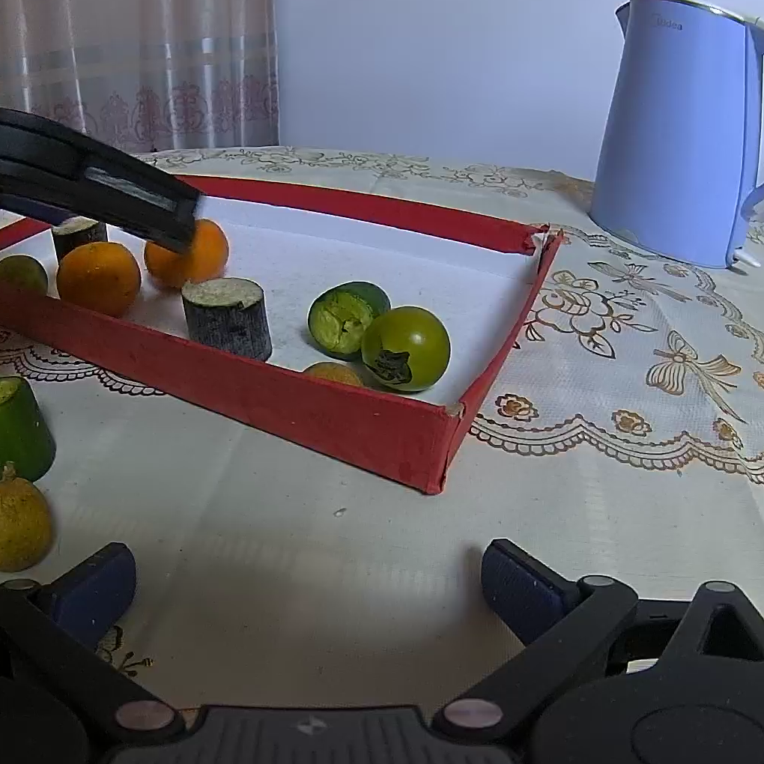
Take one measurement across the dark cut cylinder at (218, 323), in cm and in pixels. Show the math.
True size ≈ 3.3 cm
Edge pixels: (186, 328), (265, 316)
Size in the image = √((265 − 186)² + (328 − 316)²) = 80 px
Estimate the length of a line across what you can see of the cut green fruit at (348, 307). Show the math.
True size ≈ 3.6 cm
Edge pixels: (322, 351), (365, 282)
Size in the image = √((365 − 322)² + (351 − 282)²) = 81 px
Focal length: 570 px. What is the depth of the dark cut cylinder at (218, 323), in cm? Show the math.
Depth = focal length × true size ÷ size in the image = 570 × 3.3 ÷ 80 = 23.5 cm
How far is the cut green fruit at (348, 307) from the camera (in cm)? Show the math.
Depth = focal length × true size ÷ size in the image = 570 × 3.6 ÷ 81 = 25.3 cm
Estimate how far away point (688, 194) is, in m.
0.35
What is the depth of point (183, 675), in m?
0.13
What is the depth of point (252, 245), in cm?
34.6
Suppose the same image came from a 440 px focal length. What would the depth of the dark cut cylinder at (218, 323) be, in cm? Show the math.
Depth = focal length × true size ÷ size in the image = 440 × 3.3 ÷ 80 = 18.1 cm
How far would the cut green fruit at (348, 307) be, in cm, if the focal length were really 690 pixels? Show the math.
Depth = focal length × true size ÷ size in the image = 690 × 3.6 ÷ 81 = 30.7 cm
